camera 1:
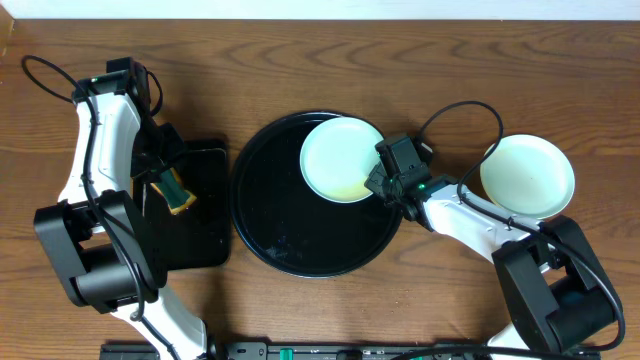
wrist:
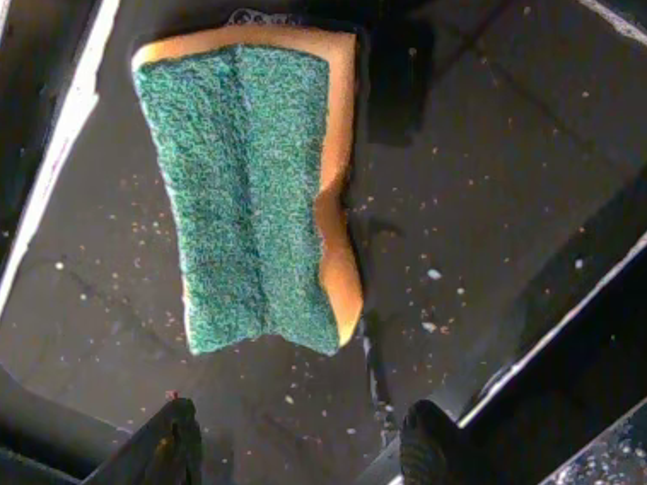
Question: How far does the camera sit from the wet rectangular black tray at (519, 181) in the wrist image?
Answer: 0.171m.

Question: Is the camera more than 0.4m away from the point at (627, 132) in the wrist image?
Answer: No.

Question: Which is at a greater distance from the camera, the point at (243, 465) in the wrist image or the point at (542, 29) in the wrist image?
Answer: The point at (243, 465) in the wrist image.

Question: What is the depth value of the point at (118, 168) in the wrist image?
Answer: 0.175m.

